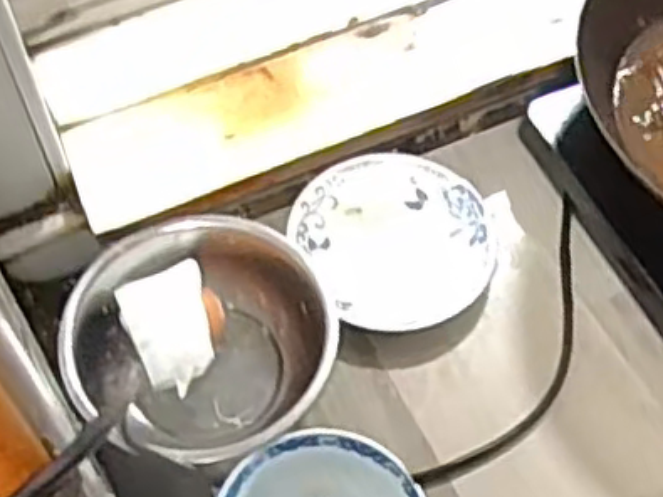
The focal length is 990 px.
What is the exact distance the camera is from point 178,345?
0.658 metres

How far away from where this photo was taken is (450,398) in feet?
2.261

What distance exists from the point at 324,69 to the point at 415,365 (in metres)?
0.234

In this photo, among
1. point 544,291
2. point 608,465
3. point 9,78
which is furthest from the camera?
point 544,291

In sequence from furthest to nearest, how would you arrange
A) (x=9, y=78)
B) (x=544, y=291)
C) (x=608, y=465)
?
(x=544, y=291) → (x=608, y=465) → (x=9, y=78)

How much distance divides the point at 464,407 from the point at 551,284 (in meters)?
0.118

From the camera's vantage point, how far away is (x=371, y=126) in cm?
74.1

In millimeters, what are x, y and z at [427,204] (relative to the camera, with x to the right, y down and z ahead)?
(73, -34, 760)

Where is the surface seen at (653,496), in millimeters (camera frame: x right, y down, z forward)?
(211, 162, 654)

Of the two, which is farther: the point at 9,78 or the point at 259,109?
the point at 259,109

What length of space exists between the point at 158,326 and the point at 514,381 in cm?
25.0

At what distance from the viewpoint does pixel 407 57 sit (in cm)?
76.0

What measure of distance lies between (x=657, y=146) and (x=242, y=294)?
309 mm

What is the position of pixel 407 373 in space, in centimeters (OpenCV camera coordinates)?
(5.3, 8.8, 70.1)

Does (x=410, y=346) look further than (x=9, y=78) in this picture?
Yes

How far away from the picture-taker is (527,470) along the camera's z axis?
2.158 ft

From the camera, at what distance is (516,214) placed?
764mm

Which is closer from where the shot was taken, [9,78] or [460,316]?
[9,78]

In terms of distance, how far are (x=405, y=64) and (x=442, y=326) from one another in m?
0.202

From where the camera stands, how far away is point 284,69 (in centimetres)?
75.2

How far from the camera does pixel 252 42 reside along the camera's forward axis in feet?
2.562

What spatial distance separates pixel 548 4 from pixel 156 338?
15.55 inches

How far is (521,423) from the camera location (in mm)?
676
